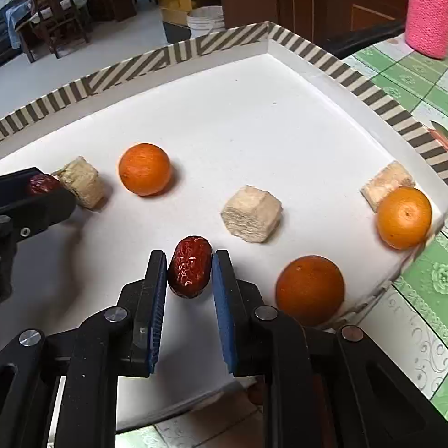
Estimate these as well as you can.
Operator: Which side of the frame, right or left, would you cut away to lose the red date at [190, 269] while keeping the small orange at [404, 211]?
Robot: Left.
Operator: To start with the leftmost of the two items in the image, which should the arm pick up, the red date or the small orange at [404, 211]?
Robot: The red date.
